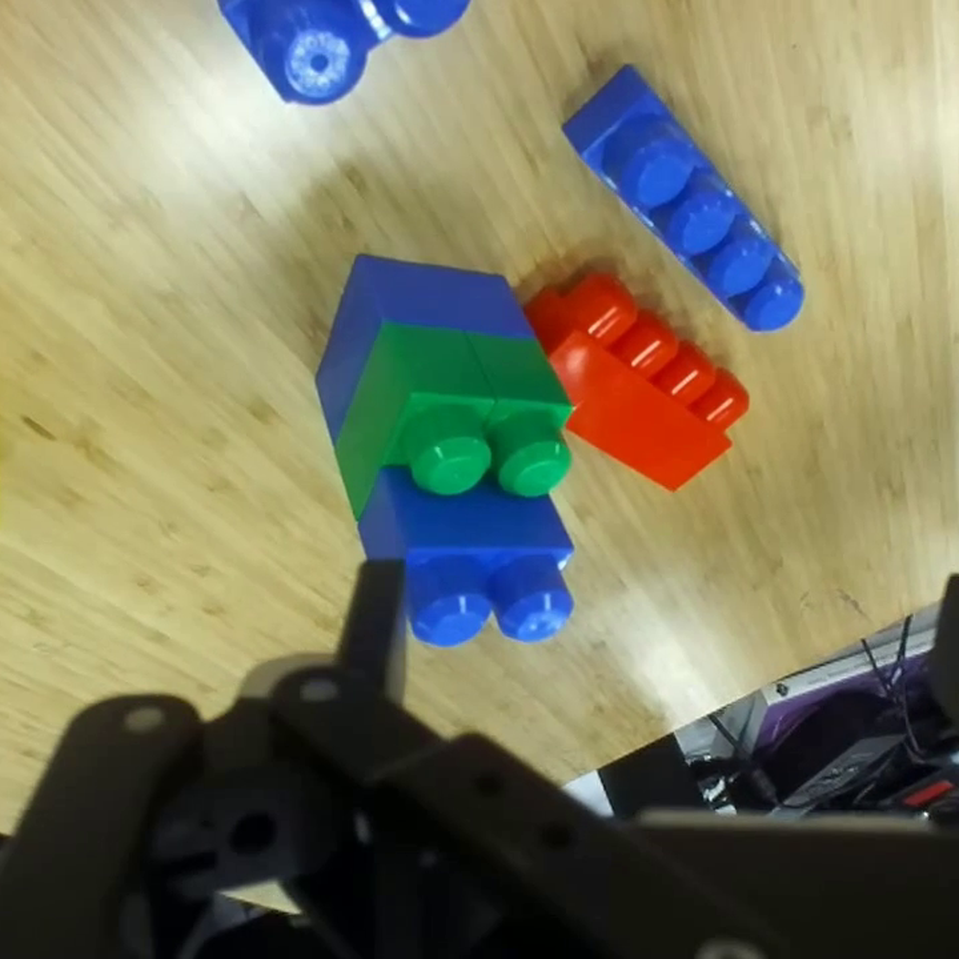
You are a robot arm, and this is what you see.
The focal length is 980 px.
> What does the blue block near (x=629, y=137) measure across in centimeters? Answer in JSON.
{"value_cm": 2.9}
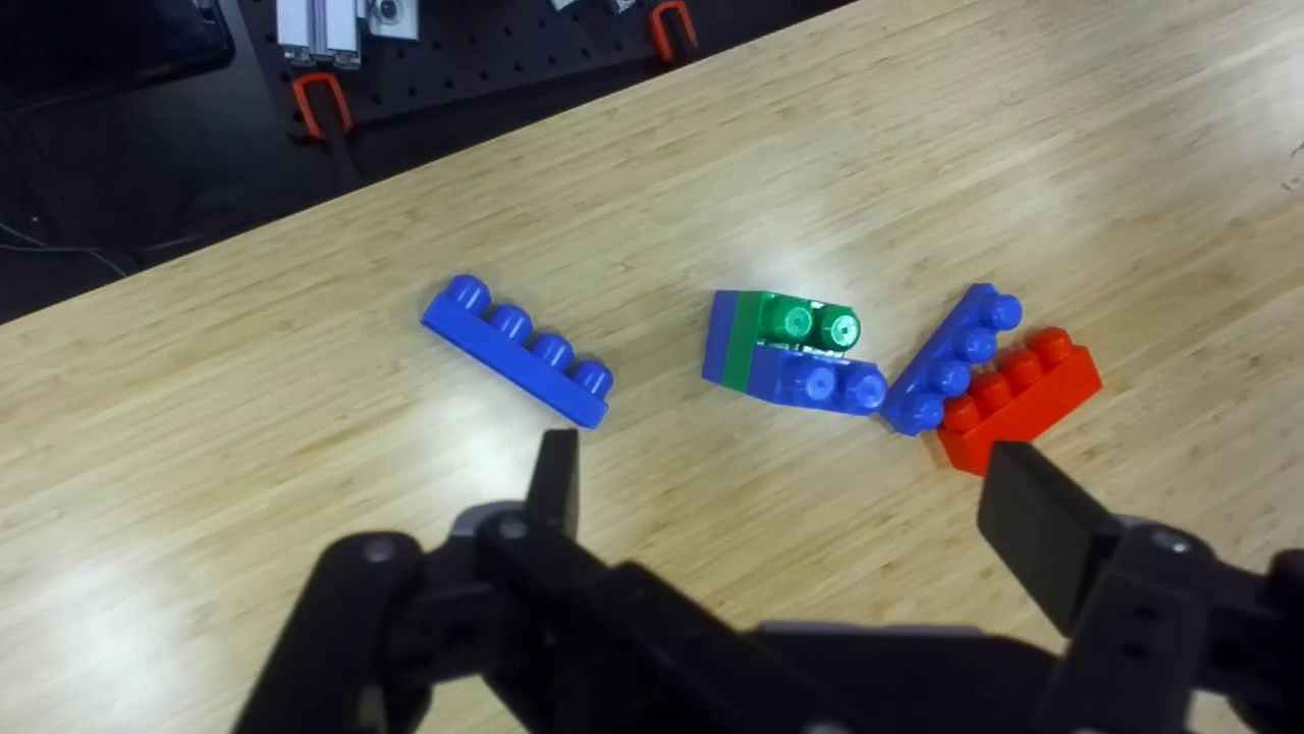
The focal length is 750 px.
> What does the chunky blue plastic block near (x=799, y=378) measure across in centimeters? Answer in JSON.
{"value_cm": 3.1}
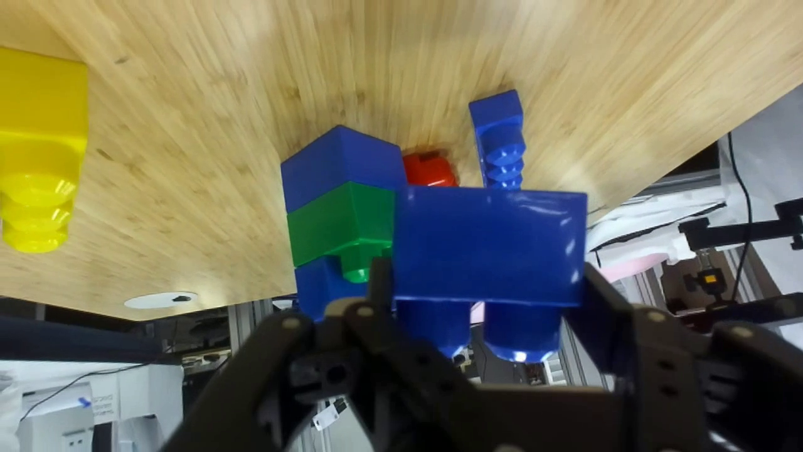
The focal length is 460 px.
> What does the chunky blue studded plastic brick near (x=489, y=243) measure across in centimeters? Answer in JSON.
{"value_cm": 3.5}
